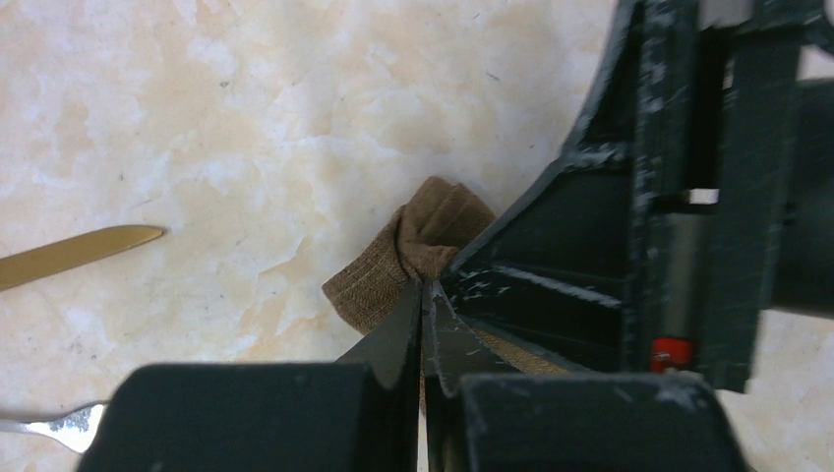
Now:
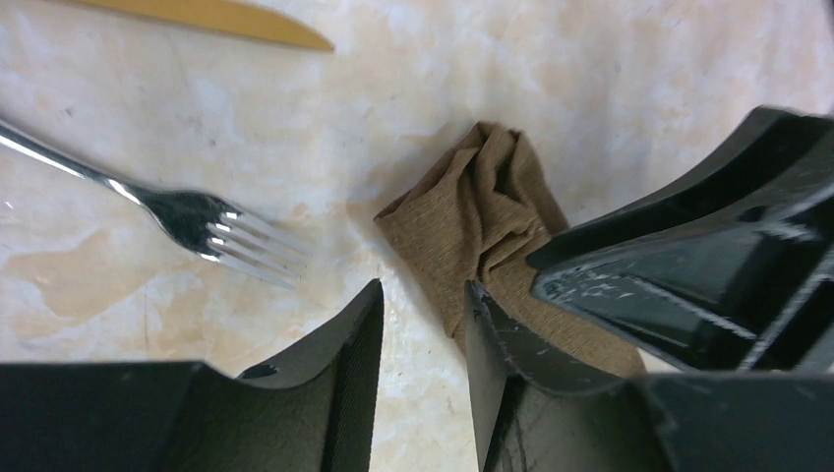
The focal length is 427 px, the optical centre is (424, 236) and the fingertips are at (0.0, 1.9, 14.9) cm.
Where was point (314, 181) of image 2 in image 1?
[190, 352]
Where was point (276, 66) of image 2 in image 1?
[126, 269]
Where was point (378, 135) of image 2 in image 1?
[235, 285]
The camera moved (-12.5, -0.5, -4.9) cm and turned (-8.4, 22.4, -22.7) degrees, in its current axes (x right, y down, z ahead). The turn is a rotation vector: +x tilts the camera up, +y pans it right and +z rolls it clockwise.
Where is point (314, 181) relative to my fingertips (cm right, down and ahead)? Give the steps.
Match in image 1: (190, 352)
Lens distortion: small
Corrected for the turn = (190, 352) rotated by (8.4, -22.4, 22.7) degrees = (-124, 143)
Parallax in x = -124 - 314 = -438 px
Pixels from centre = -124 - 424 = -548 px
Depth = (focal length * move right - pixels from centre * move ahead) / parallax = (427 * (-12.5) - (-548) * (-4.9)) / (-438) = (-5337.5 - 2685.2) / (-438) = -8022.7 / (-438) = 18.3 cm
Right of the camera = (x - centre x) * depth / focal length = (314 - 424) * 18.3 / 427 = -4.7 cm
Down from the camera = (y - centre y) * depth / focal length = (181 - 236) * 18.3 / 427 = -2.4 cm
Offset = (right, down, depth) - fingertips = (-4.7, -2.4, 18.3) - (0.0, 1.9, 14.9) = (-4.7, -4.3, 3.4) cm
Is that point where the fingertips would close? no
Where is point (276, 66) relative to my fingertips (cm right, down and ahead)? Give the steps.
Match in image 1: (126, 269)
Lens distortion: small
Corrected for the turn = (126, 269) rotated by (8.4, -22.4, 22.7) degrees = (-218, -20)
Parallax in x = -218 - 276 = -494 px
Pixels from centre = -218 - 424 = -642 px
Depth = (focal length * move right - pixels from centre * move ahead) / parallax = (427 * (-12.5) - (-642) * (-4.9)) / (-494) = (-5337.5 - 3145.8) / (-494) = -8483.3 / (-494) = 17.2 cm
Right of the camera = (x - centre x) * depth / focal length = (276 - 424) * 17.2 / 427 = -6.0 cm
Down from the camera = (y - centre y) * depth / focal length = (66 - 236) * 17.2 / 427 = -6.8 cm
Offset = (right, down, depth) - fingertips = (-6.0, -6.8, 17.2) - (0.0, 1.9, 14.9) = (-6.0, -8.7, 2.3) cm
Is that point where the fingertips would close? no
